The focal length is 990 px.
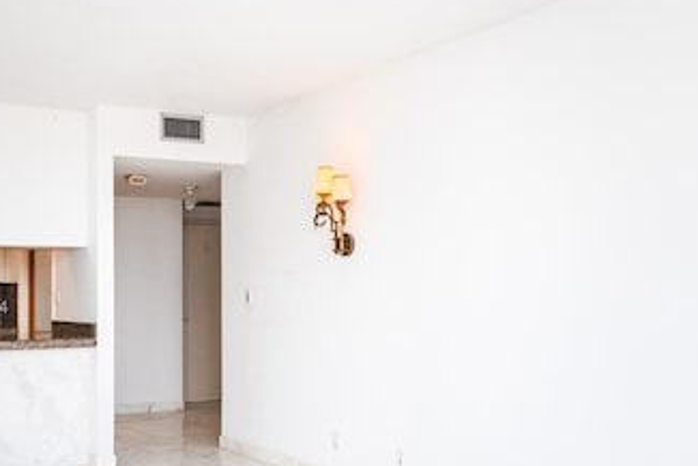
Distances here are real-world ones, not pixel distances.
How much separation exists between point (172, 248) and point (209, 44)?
5253 millimetres

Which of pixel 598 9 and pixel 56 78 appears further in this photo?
pixel 56 78

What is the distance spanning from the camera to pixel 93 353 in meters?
7.20

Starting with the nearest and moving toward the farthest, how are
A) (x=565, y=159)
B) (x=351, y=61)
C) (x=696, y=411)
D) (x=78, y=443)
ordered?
(x=696, y=411)
(x=565, y=159)
(x=351, y=61)
(x=78, y=443)

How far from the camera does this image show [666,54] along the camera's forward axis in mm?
3953

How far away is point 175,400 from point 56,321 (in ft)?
8.32

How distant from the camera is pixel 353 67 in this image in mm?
5947

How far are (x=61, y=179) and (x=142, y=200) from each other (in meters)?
2.94

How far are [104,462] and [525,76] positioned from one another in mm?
4158

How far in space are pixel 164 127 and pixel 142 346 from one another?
3596 millimetres

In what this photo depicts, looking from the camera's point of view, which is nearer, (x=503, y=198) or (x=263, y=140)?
(x=503, y=198)

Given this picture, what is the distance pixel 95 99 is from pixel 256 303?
1813 millimetres

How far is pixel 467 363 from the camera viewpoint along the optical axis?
5.06m

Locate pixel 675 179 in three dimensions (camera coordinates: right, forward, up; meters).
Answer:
(1.29, 3.86, 0.21)

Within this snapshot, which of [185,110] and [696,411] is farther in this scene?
[185,110]

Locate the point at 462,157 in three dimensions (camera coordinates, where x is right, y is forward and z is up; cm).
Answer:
(60, 518, 39)

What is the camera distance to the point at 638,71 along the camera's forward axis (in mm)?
4077

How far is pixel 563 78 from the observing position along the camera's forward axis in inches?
177

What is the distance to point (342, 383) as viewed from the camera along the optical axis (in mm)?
6222

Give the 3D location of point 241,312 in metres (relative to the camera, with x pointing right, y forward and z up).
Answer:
(-0.82, 7.62, -0.61)

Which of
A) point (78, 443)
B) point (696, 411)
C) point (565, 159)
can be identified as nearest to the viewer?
point (696, 411)

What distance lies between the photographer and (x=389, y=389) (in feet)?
18.8

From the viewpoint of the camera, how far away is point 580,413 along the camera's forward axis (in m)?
4.28
